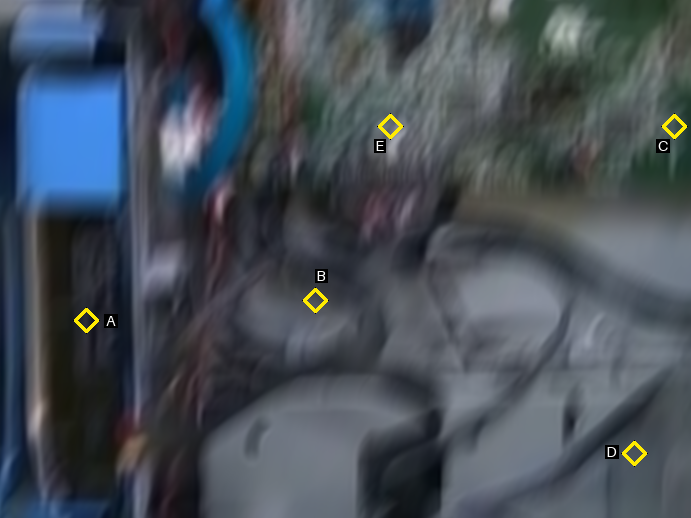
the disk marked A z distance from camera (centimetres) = 21.2
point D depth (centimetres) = 26.8
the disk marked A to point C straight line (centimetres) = 24.7
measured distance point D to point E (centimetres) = 14.6
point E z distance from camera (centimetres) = 35.7
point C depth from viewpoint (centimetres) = 37.5
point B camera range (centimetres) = 36.2
